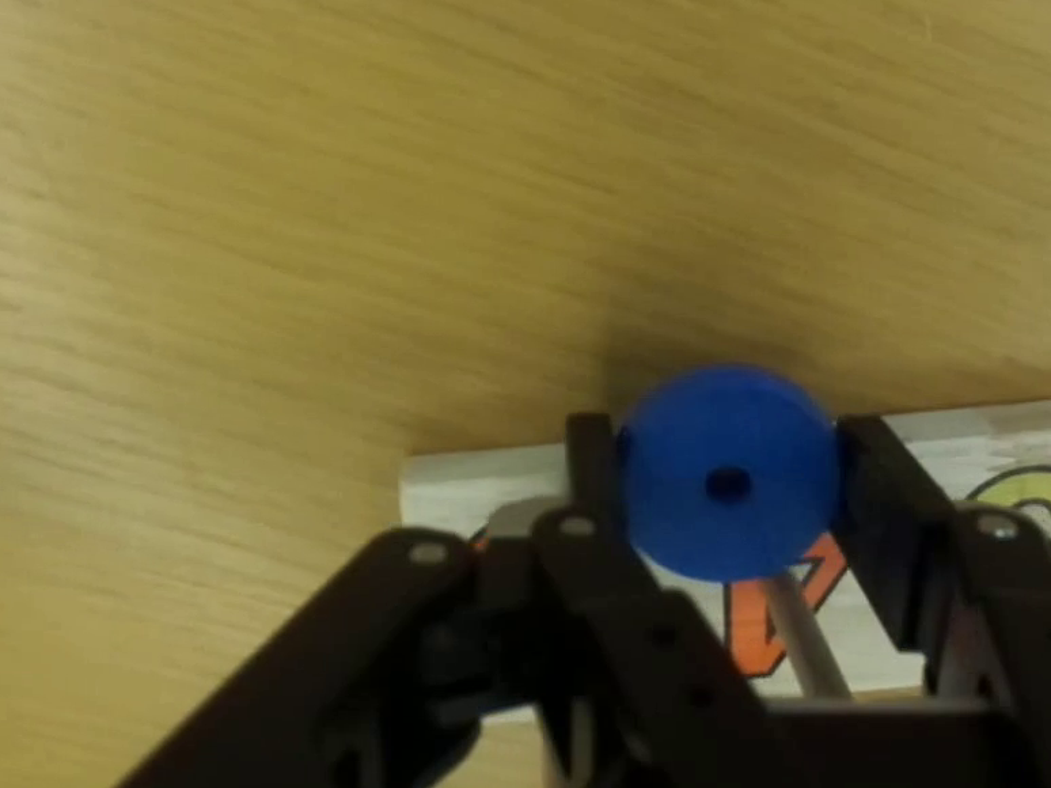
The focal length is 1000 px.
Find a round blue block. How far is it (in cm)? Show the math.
Position in the image: (732, 439)
Edge pixels: (717, 365), (744, 580)
Size in the image = √((744 − 717)² + (580 − 365)²) = 217 px
True size ≈ 3.6 cm
Depth = focal length × true size ÷ size in the image = 1000 × 3.6 ÷ 217 = 16.6 cm
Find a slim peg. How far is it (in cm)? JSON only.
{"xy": [805, 643], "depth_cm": 15.6}
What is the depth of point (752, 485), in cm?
16.0
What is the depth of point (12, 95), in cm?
15.8
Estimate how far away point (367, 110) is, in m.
0.160
